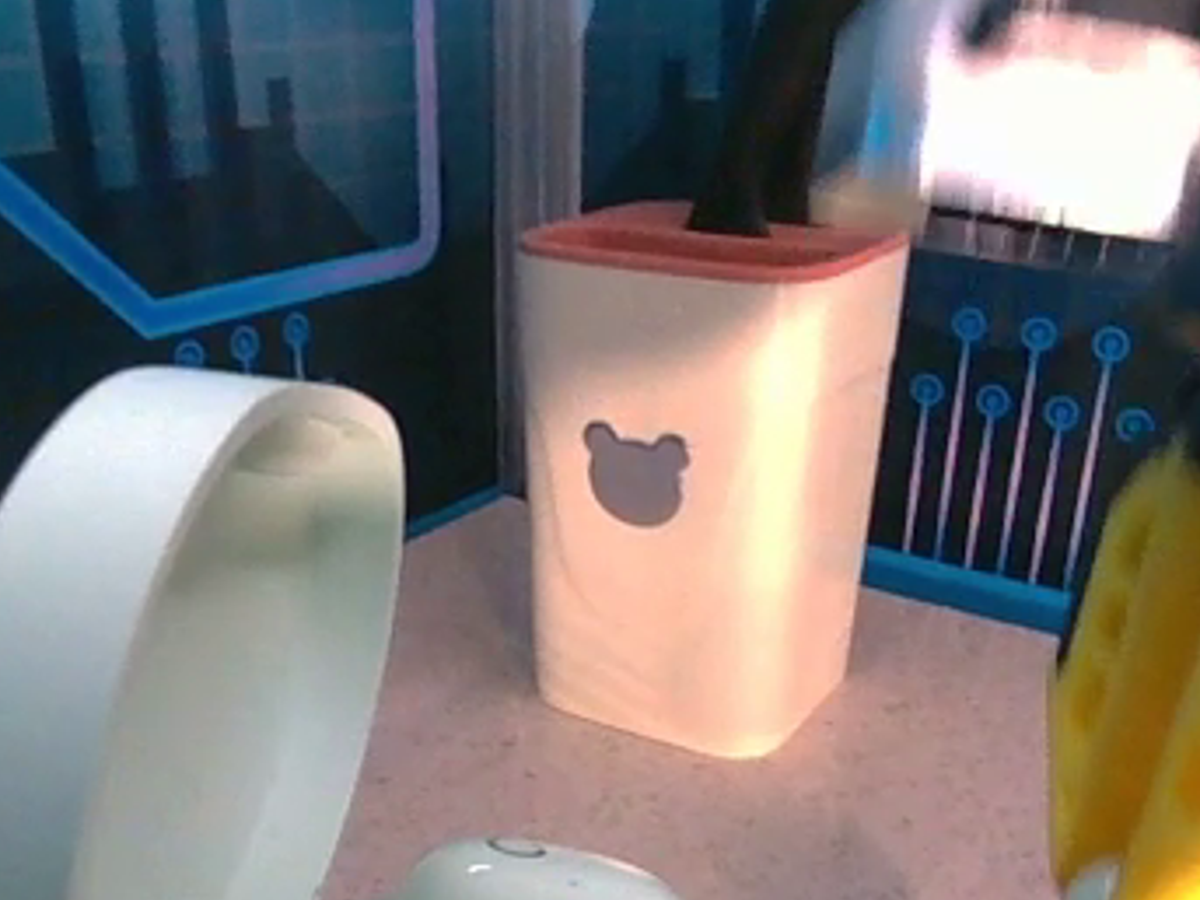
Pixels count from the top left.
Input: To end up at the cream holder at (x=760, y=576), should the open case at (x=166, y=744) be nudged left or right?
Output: Right.
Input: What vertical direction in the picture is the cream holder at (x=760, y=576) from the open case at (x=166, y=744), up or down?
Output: Up.
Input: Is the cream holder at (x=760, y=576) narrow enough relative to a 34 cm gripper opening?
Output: Yes.
